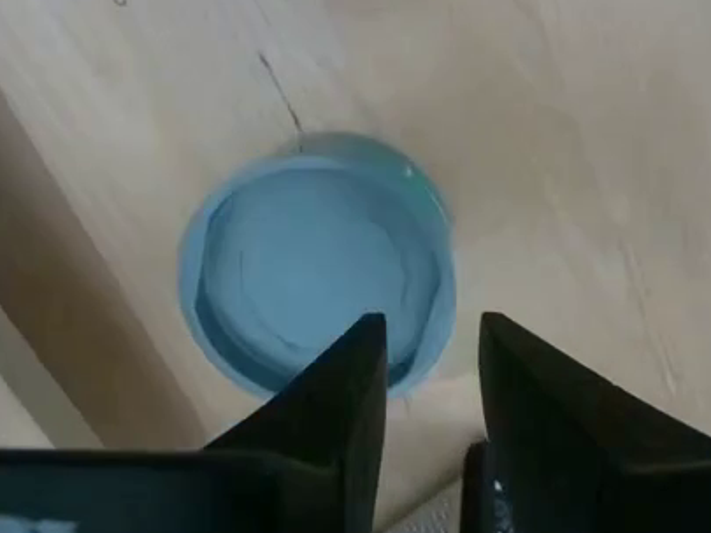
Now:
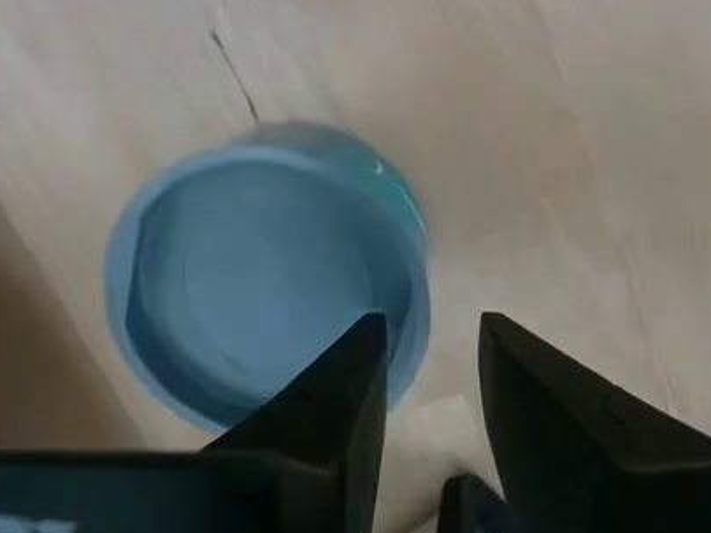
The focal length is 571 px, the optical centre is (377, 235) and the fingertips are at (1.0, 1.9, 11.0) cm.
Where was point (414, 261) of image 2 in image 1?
[440, 249]
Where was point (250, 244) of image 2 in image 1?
[298, 240]
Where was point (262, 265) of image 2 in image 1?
[309, 258]
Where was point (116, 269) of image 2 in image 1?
[193, 271]
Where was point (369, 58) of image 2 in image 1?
[397, 73]
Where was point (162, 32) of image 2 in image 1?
[217, 57]
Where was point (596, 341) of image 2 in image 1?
[599, 317]
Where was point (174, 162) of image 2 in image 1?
[231, 172]
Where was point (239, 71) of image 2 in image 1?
[284, 87]
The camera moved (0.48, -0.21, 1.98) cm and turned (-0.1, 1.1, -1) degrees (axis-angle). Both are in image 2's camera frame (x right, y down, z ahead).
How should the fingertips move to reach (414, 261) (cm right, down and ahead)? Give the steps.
Same point in image 1: (440, 249)
Lens distortion: small
Without the rotation = (440, 249) rotated by (0.1, -1.1, 1) degrees = (429, 249)
Parallax in x = 429 − 414 = 15 px
Pixels from centre = 429 − 377 = 52 px
Depth = (focal length × move right − pixels from centre × move ahead) ÷ parallax = (571 × 0.48 − 52 × 1.98) ÷ 15 = (274.08 − 102.96) ÷ 15 = 171.12 ÷ 15 = 11.4 cm
Right of the camera = (x − centre x) × depth ÷ focal length = (414 − 377) × 11.4 ÷ 571 = 0.7 cm
Down from the camera = (y − centre y) × depth ÷ focal length = (261 − 235) × 11.4 ÷ 571 = 0.5 cm
Offset = (right, down, depth) − fingertips = (0.7, 0.5, 11.4) − (1.0, 1.9, 11.0) = (-0.3, -1.4, 0.4) cm
Would the fingertips close on that exact spot? maybe
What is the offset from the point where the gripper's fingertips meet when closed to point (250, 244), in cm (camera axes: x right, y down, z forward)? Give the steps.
Same point in image 1: (298, 240)
Lens distortion: small
Without the rotation = (298, 240) rotated by (0.1, -1.1, 1) degrees = (287, 238)
Parallax in x = 287 − 250 = 37 px
Pixels from centre = 287 − 377 = -90 px
Depth = (focal length × move right − pixels from centre × move ahead) ÷ parallax = (571 × 0.48 − (-90) × 1.98) ÷ 37 = (274.08 − (-178.2)) ÷ 37 = 452.28 ÷ 37 = 12.2 cm
Right of the camera = (x − centre x) × depth ÷ focal length = (250 − 377) × 12.2 ÷ 571 = -2.7 cm
Down from the camera = (y − centre y) × depth ÷ focal length = (244 − 235) × 12.2 ÷ 571 = 0.2 cm
Offset = (right, down, depth) − fingertips = (-2.7, 0.2, 12.2) − (1.0, 1.9, 11.0) = (-3.7, -1.7, 1.2) cm
Would the fingertips close on that exact spot? no
